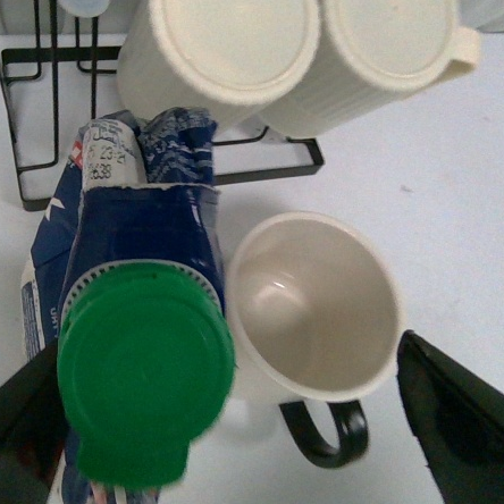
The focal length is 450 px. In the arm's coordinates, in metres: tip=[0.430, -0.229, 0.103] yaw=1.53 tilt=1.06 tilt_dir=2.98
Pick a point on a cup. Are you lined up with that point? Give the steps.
Cup: pixel (315, 305)
Going straight down, the gripper lands at: (127, 431)
Error right in the image ≈ 0.113 m
Error up in the image ≈ 0.079 m
Image right, in the arm's axes = (cos(yaw), sin(yaw)) = (cos(1.53), sin(1.53)) = (0.041, 0.999)
Image up, in the arm's axes = (-sin(yaw), cos(yaw)) = (-0.999, 0.041)
Move = error right × image right + error up × image up = 0.113 × (0.041, 0.999) + 0.079 × (-0.999, 0.041) = (-0.074, 0.116) m
Target = tip + move = (0.430, -0.229) + (-0.074, 0.116) = (0.356, -0.113) m
Distance to move = √((-0.074)² + 0.116²) = 0.138 m
Lined up (within 0.02 m)? 0.138 ≥ 0.02, so no
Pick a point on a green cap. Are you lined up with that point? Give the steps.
Green cap: pixel (144, 385)
Going straight down, the gripper lands at: (127, 431)
Error right in the image ≈ -0.021 m, ignoring height (the point only appears right of the landing spot because of the viewpoint)
Error up in the image ≈ -0.017 m, ignoring height (the point only appears above the landing spot because of the viewpoint)
Image right, in the arm's axes = (cos(yaw), sin(yaw)) = (cos(1.53), sin(1.53)) = (0.041, 0.999)
Image up, in the arm's axes = (-sin(yaw), cos(yaw)) = (-0.999, 0.041)
Move = error right × image right + error up × image up = -0.021 × (0.041, 0.999) + (-0.017) × (-0.999, 0.041) = (0.016, -0.022) m
Target = tip + move = (0.430, -0.229) + (0.016, -0.022) = (0.446, -0.251) m
Distance to move = √(0.016² + (-0.022)²) = 0.027 m
Lined up (within 0.02 m)? 0.027 ≥ 0.02, so no
